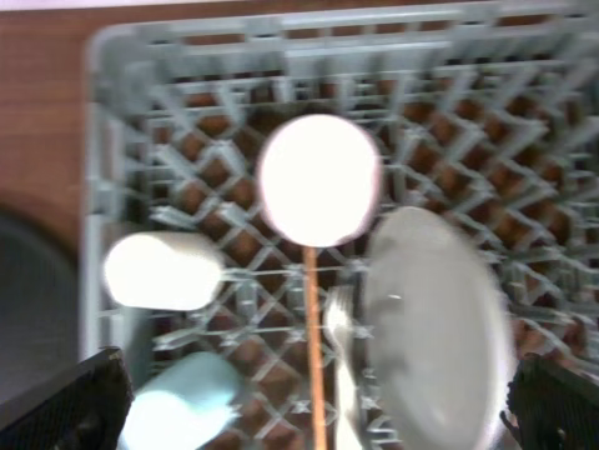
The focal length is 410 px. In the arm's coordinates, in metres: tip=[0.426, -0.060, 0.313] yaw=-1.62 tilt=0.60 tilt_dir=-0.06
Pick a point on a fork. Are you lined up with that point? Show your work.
Fork: pixel (340, 330)
Where the gripper would land, going straight down: (321, 312)
Gap right in the image ~ 0.018 m
Gap up in the image ~ -0.017 m
Image right, in the arm's axes = (cos(yaw), sin(yaw)) = (cos(-1.62), sin(-1.62)) = (-0.049, -0.999)
Image up, in the arm's axes = (-sin(yaw), cos(yaw)) = (0.999, -0.049)
Move = gap right * image right + gap up * image up = 0.018 * (-0.049, -0.999) + (-0.017) * (0.999, -0.049) = (-0.018, -0.017) m
New position = tip + move = (0.426, -0.060) + (-0.018, -0.017) = (0.408, -0.077) m
Distance to move = sqrt((-0.018)**2 + (-0.017)**2) = 0.025 m
Lined up (within 0.02 m)? 0.025 >= 0.02, so no
